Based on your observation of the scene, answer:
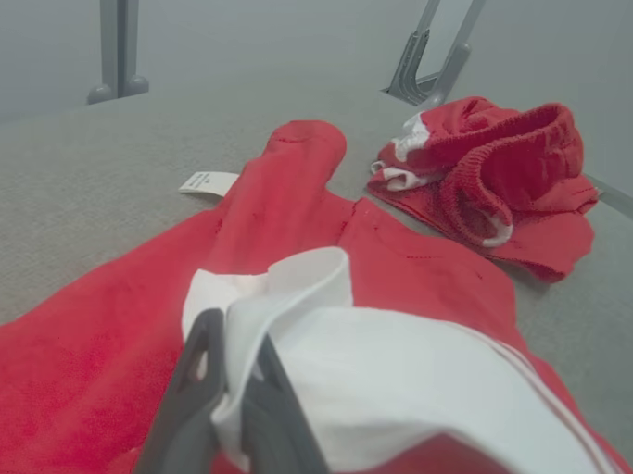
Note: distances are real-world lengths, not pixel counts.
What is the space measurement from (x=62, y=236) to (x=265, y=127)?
0.207 m

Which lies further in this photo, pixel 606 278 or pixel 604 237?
pixel 604 237

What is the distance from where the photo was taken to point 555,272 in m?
0.310

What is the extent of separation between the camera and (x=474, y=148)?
11.57 inches

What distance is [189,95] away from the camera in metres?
0.384

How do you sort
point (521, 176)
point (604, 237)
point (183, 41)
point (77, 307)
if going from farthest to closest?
point (183, 41)
point (604, 237)
point (521, 176)
point (77, 307)

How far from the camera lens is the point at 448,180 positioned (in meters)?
0.308

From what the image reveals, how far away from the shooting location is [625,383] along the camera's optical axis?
11.50 inches

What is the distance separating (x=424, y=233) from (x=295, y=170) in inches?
3.81

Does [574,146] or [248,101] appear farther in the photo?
[248,101]

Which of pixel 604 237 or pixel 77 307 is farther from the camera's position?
pixel 604 237

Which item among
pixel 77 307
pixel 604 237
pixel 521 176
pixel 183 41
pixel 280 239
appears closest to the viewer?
pixel 77 307

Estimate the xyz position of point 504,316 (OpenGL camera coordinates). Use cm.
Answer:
(10.2, -4.4, -26.6)

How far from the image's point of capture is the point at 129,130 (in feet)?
1.018

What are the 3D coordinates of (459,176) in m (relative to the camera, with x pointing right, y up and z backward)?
(0.084, 0.035, -0.297)

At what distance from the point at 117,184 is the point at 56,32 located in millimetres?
468

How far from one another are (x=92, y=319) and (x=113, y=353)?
0.019 meters

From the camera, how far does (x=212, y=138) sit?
0.334 m

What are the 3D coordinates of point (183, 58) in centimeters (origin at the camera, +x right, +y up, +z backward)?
(-22.9, 30.8, -79.2)

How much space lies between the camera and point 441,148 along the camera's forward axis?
313 mm

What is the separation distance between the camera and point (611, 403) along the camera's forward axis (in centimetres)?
27.4

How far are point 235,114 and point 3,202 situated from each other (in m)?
0.206

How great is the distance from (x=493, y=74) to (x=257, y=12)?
2.264 ft
